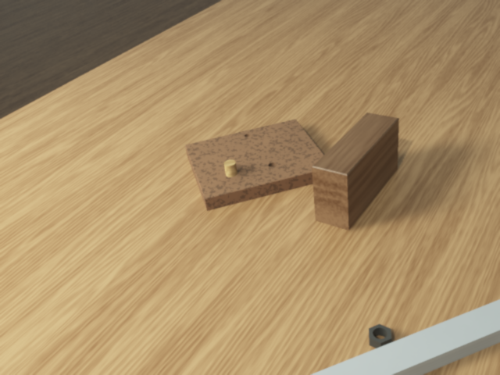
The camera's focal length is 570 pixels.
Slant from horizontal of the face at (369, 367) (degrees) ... 0
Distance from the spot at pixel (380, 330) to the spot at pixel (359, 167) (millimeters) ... 126
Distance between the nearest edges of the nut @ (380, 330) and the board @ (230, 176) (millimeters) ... 169
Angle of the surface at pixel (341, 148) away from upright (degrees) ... 90
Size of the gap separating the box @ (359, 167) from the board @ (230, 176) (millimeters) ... 15
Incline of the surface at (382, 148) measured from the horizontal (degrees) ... 90
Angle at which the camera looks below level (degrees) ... 33
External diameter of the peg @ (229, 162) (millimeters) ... 10
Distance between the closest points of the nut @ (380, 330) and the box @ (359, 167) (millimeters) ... 100
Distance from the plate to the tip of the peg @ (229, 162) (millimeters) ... 11
